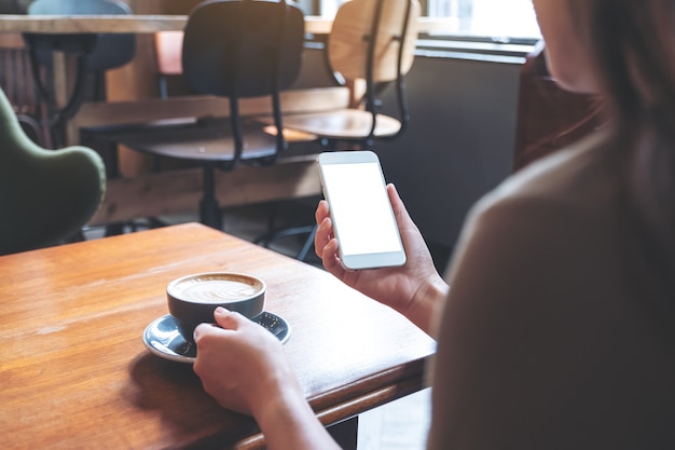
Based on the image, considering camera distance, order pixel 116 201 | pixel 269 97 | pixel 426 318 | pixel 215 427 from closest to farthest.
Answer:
pixel 215 427 < pixel 426 318 < pixel 116 201 < pixel 269 97

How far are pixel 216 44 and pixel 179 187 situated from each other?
0.62 meters

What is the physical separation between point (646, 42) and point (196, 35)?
2065 millimetres

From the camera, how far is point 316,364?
0.80 m

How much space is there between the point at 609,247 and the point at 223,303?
48 centimetres

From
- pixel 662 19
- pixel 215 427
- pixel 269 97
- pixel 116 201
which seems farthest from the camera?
pixel 269 97

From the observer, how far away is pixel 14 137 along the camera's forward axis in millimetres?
1862

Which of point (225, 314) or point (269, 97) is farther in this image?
point (269, 97)

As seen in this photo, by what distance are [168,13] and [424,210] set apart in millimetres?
1966

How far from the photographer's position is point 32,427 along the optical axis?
66 centimetres

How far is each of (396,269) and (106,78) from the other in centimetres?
377

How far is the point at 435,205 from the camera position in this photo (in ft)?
11.1

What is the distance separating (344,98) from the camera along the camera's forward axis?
10.6 ft

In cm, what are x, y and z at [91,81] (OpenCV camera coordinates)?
(-138, -80, 444)

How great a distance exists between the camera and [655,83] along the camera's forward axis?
345 mm

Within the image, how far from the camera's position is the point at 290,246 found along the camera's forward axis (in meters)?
3.48

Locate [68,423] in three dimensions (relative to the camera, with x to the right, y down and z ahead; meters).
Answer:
(-0.23, 0.17, 0.67)

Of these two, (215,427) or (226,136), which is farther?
(226,136)

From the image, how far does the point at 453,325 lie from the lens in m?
0.39

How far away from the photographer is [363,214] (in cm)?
90

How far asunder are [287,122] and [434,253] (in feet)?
3.07

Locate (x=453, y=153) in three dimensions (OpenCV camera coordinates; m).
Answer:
(0.48, -0.29, 3.25)

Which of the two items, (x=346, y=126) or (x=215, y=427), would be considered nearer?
(x=215, y=427)
